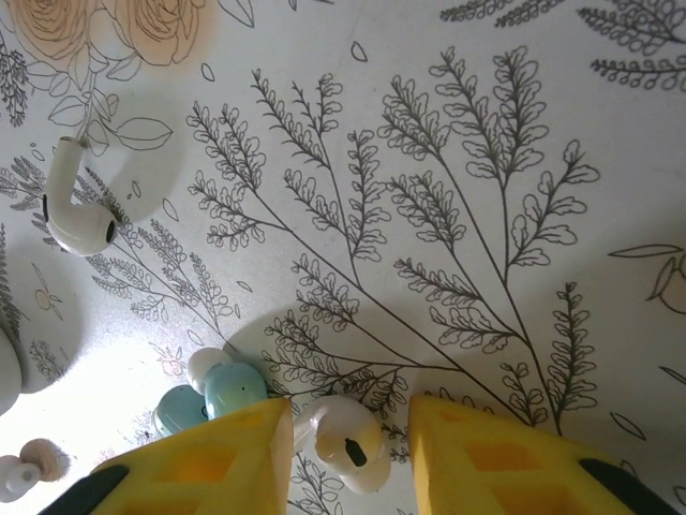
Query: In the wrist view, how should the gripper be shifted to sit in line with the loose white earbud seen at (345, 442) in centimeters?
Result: left by 0.1; down by 0.6
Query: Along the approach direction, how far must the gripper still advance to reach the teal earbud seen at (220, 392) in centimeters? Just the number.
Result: 0.9
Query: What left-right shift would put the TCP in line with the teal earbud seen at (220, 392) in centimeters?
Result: left by 3.2
